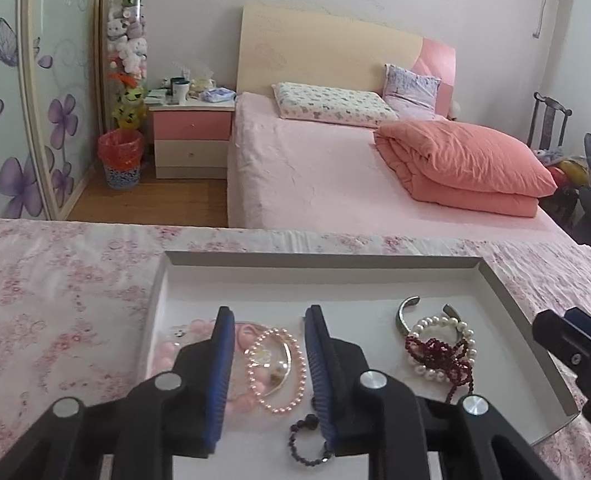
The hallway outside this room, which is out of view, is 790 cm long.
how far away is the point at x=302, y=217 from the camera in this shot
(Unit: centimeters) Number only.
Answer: 97.8
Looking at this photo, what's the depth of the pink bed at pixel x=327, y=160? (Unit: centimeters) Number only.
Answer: 131.6
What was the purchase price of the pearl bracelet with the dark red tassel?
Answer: The price of the bracelet cannot be determined from the photo.
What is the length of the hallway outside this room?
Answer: The hallway outside this room is 790 cm long.
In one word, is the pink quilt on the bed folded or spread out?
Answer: Folded
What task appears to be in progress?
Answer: The gripper appears to be positioned to pick up or sort bracelets and other jewellery.
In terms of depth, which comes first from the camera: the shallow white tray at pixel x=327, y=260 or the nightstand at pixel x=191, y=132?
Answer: shallow white tray
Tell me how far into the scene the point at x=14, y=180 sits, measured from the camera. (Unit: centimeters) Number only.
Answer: 98.9
